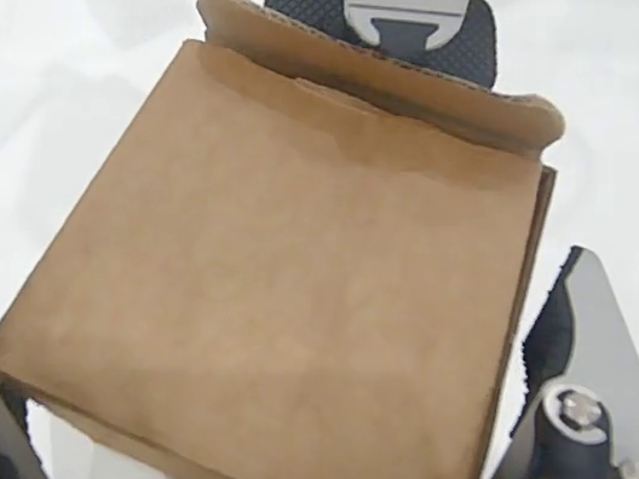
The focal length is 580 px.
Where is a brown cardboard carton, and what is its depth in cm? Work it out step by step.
Position in the image: (280, 294)
Opposite edges: (99, 172), (506, 354)
Size in pixels = √((506 − 99)² + (354 − 172)²) = 446 px
Real size ≈ 7.9 cm
Depth = focal length × real size ÷ size in pixels = 580 × 7.9 ÷ 446 = 10.3 cm
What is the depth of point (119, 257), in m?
0.102
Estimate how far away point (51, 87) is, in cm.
22.3
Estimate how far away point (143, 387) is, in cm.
9.0
